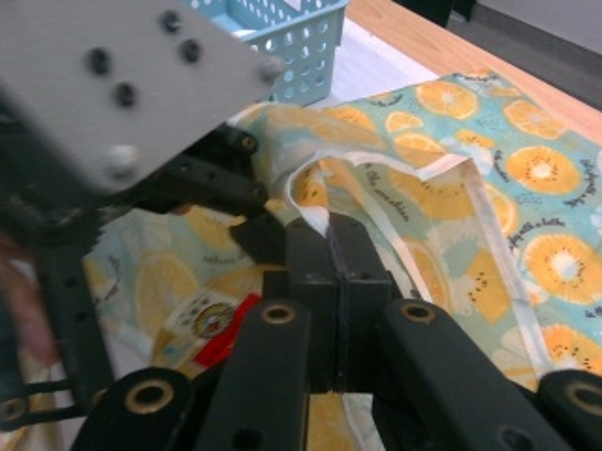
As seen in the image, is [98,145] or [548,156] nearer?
[98,145]

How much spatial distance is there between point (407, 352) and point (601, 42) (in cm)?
179.4

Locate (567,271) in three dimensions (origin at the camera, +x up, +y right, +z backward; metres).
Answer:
(-0.028, 0.159, -0.250)

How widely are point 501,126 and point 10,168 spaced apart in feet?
1.07

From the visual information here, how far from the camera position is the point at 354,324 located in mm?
80

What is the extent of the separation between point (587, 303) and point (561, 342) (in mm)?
33

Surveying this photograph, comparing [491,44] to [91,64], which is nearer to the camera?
[91,64]

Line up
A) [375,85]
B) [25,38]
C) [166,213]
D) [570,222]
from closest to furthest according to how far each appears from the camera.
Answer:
[25,38] → [166,213] → [570,222] → [375,85]

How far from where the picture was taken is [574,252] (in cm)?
25.7

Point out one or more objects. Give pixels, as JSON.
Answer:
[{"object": "tin", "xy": [211, 326]}]

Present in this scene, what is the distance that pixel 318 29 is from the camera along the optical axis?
0.960 ft

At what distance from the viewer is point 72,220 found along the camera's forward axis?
119 mm

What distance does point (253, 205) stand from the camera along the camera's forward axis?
0.17m

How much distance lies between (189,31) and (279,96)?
231 millimetres

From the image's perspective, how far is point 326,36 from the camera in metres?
0.30

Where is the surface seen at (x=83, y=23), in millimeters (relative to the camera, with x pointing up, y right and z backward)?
(44, -47, -86)

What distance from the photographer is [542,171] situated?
0.30 metres

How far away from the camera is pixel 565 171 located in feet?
0.97
